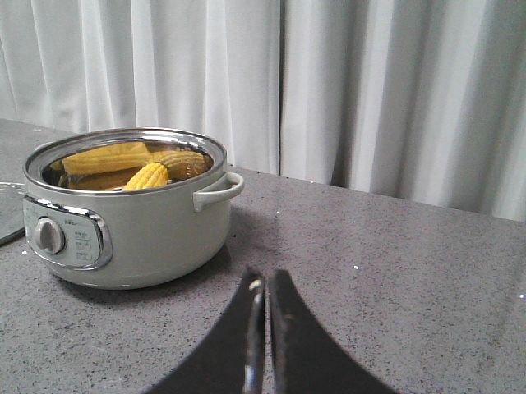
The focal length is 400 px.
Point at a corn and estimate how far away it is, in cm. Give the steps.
Location: (123, 155)
Opposite edges: (64, 166), (148, 151)
Apparent size = √((148 − 64)² + (166 − 151)²) = 85 px
Physical size ≈ 12.1 cm
Depth = focal length × physical size ÷ apparent size = 400 × 12.1 ÷ 85 = 56.9 cm
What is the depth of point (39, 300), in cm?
45.6
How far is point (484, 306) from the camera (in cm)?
46.3
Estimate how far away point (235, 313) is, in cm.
8.9
